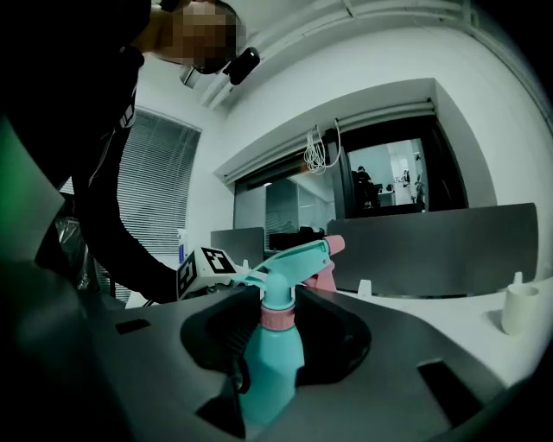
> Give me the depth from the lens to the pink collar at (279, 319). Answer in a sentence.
I'd estimate 8.9 centimetres.
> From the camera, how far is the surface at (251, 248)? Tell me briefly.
Depth: 74.2 centimetres.
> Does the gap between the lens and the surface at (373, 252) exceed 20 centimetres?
yes
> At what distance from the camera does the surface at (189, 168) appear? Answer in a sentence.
The camera is 133.1 centimetres from the surface at (189, 168).
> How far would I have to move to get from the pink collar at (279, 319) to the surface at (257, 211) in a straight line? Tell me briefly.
Roughly 165.8 centimetres in a straight line.
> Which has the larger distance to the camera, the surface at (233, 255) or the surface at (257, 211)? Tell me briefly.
The surface at (257, 211), by depth.
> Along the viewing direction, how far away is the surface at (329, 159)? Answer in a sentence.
The camera is 85.7 centimetres from the surface at (329, 159).
